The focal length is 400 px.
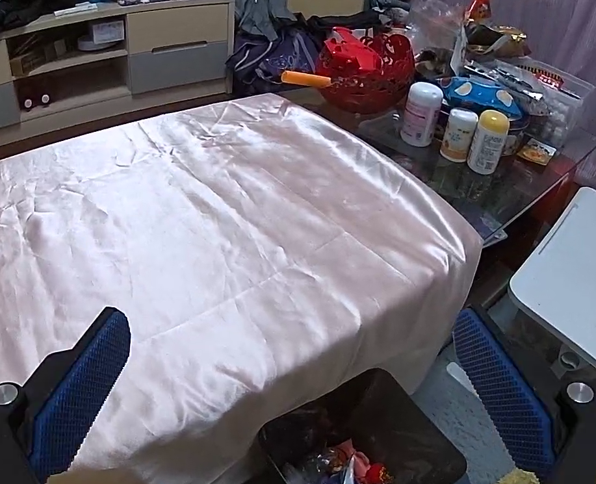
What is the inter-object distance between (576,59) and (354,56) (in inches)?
50.58

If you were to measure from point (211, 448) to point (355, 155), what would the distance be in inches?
17.75

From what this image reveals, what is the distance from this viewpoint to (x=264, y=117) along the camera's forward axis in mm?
693

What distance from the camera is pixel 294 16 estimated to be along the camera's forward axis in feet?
5.659

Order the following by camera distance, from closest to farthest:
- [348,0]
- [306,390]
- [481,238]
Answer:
[306,390]
[481,238]
[348,0]

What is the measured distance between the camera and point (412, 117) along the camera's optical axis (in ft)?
2.097

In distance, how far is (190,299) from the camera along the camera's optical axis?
378 millimetres

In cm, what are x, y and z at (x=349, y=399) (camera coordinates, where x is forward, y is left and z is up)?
(56.6, -7.6, -23.9)

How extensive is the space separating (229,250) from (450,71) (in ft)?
1.856

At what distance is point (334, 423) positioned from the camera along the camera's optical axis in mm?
614

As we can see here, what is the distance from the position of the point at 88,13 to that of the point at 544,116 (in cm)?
159.5

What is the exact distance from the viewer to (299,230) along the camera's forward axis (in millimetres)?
467

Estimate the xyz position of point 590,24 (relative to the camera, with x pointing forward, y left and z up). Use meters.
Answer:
(1.142, -1.230, 0.856)

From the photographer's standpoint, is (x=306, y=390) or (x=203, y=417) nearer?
(x=203, y=417)

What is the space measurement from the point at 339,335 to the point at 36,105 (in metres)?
1.650

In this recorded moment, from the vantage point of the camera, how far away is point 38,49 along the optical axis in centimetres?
123.7

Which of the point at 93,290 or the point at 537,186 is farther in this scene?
the point at 537,186

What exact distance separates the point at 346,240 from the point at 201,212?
17.7 cm

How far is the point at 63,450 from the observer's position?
6.9 centimetres

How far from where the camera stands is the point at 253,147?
607 mm

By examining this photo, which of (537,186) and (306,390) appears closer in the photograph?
(306,390)

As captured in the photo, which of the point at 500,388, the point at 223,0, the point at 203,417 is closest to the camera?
the point at 500,388

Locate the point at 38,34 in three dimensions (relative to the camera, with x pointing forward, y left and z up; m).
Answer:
(1.220, 1.072, 0.818)
